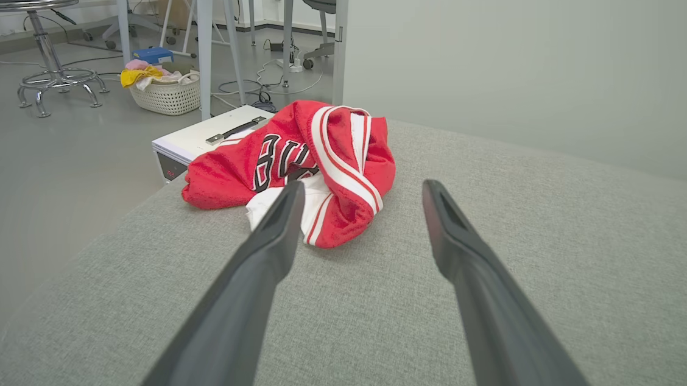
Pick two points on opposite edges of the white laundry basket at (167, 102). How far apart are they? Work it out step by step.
Actual size ≈ 13.5 cm
Edge pixels: (164, 83), (170, 115)
Apparent size = sqrt((170 - 164)^2 + (115 - 83)^2) = 33 px
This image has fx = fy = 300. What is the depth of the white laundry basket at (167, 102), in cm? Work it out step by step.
Depth = focal length * actual size / apparent size = 300 * 13.5 / 33 = 122.7 cm
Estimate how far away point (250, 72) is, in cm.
188.4
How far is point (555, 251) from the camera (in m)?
0.26
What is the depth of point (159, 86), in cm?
118.1
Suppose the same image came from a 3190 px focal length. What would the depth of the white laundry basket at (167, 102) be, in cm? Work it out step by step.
Depth = focal length * actual size / apparent size = 3190 * 13.5 / 33 = 1305.0 cm
